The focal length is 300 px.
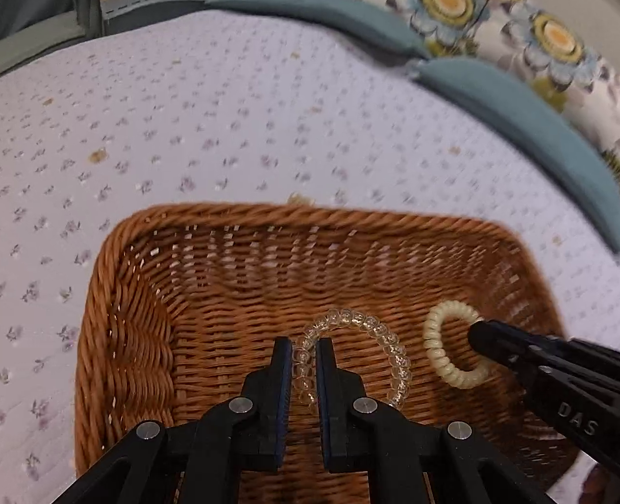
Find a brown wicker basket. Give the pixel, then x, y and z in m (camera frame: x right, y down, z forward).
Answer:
[135,324], at (-0.084, 0.034, 0.126)

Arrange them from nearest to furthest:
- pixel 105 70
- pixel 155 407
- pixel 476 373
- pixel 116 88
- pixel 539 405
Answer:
pixel 539 405 < pixel 155 407 < pixel 476 373 < pixel 116 88 < pixel 105 70

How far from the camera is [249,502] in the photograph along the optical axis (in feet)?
0.362

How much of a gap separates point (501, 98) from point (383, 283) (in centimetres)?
56.9

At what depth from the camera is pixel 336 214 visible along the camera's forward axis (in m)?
0.171

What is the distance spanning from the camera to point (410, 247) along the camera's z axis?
0.624 feet

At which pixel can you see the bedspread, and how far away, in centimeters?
[213,127], 29.8 centimeters

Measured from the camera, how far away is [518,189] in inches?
16.12

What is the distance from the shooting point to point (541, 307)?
17.6 centimetres

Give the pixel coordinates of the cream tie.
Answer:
[433, 338]

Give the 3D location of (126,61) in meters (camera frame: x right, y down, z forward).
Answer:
(-0.324, -0.348, 0.388)

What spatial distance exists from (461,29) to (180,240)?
0.914 metres

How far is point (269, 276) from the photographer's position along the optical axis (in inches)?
6.98

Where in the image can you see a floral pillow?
(458, 0)

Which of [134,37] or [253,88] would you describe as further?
[134,37]

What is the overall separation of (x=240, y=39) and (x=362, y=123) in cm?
36.0

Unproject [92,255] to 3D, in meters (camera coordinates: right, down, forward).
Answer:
(-0.157, 0.001, 0.178)

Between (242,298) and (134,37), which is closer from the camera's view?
(242,298)

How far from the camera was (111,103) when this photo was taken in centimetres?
29.5

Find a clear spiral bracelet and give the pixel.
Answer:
[376,328]

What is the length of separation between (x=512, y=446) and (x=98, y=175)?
407 millimetres

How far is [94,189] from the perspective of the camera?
0.698ft
